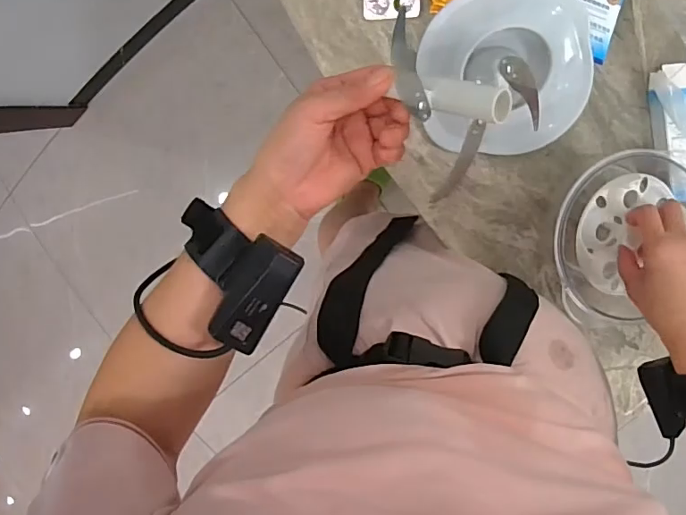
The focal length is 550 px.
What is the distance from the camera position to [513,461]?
25.6 centimetres

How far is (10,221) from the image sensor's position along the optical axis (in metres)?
1.31

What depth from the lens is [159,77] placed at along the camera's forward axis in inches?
47.04

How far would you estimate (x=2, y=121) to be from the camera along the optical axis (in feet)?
3.75

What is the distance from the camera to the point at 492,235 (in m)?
0.52

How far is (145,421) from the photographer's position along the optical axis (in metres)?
0.34

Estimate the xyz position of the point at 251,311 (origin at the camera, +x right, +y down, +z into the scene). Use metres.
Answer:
(-0.056, 0.031, 0.326)

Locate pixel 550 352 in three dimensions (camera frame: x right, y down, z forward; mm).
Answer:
(151, 70, 380)

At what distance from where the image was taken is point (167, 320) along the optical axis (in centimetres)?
35.3

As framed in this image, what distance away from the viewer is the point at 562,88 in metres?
0.45

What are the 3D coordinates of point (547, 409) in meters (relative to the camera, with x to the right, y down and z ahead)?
(0.124, 0.096, 0.317)

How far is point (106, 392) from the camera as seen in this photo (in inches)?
13.54

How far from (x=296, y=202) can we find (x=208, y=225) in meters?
0.06
